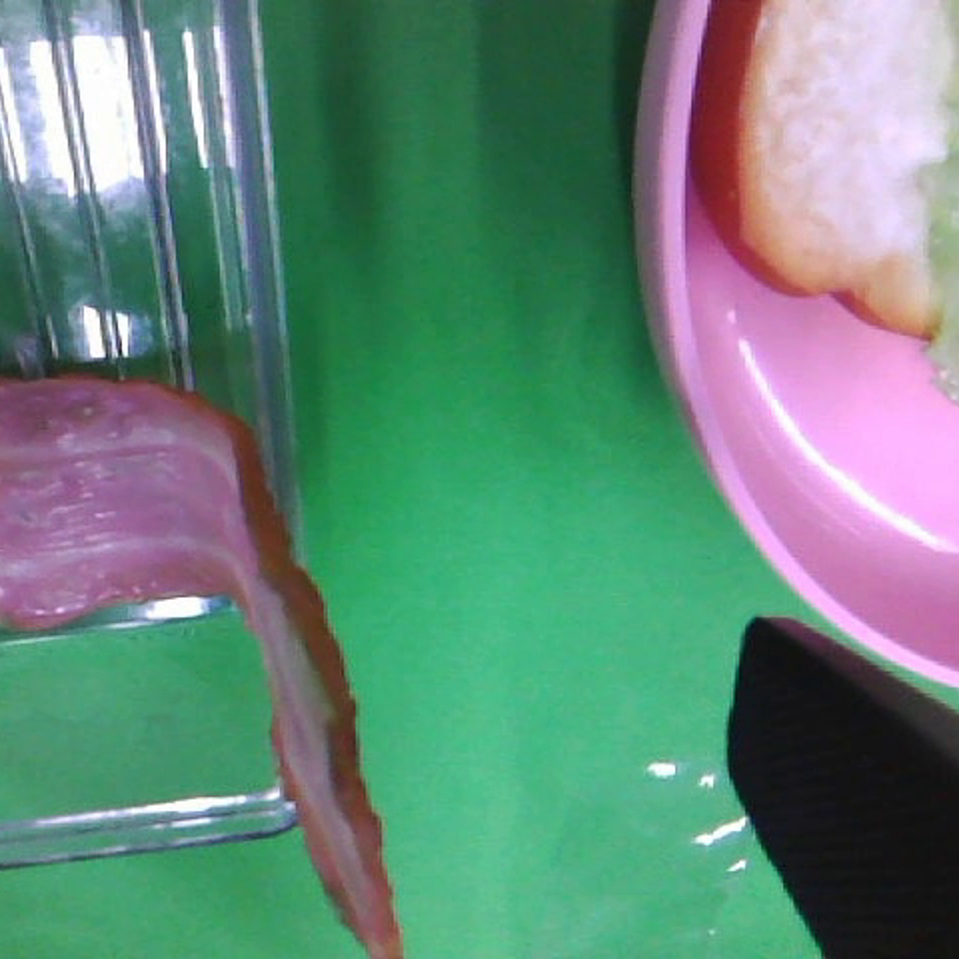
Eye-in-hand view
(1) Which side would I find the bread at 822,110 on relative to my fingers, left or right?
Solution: right
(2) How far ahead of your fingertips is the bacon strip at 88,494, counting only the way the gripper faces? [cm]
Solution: 5.9 cm
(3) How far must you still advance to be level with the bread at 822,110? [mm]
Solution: 47 mm
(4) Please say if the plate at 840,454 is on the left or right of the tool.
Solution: right
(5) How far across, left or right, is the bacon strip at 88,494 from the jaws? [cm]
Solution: left: 4.3 cm
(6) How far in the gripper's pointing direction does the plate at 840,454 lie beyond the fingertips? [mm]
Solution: 66 mm
